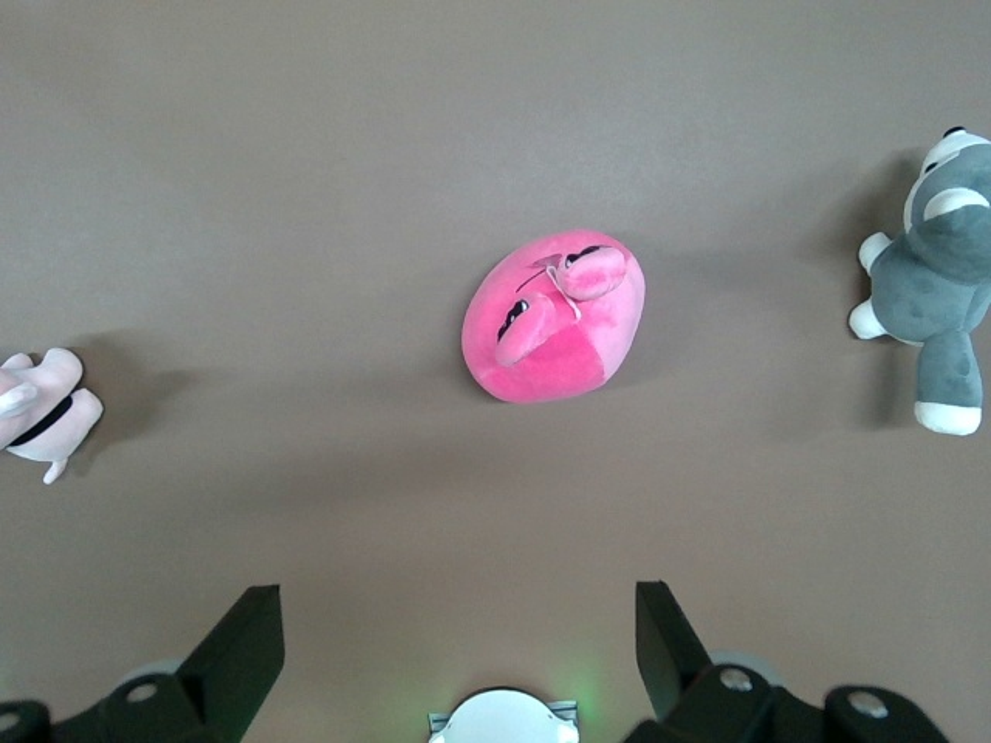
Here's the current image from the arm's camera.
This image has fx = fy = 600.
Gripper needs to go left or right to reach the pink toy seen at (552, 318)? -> Right.
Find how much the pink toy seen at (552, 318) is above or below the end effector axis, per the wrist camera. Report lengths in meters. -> 0.067m up.
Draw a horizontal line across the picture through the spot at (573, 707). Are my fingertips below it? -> No.
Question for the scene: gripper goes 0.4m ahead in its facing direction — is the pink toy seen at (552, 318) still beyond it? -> No.
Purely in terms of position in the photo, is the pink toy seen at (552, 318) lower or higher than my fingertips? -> Higher.
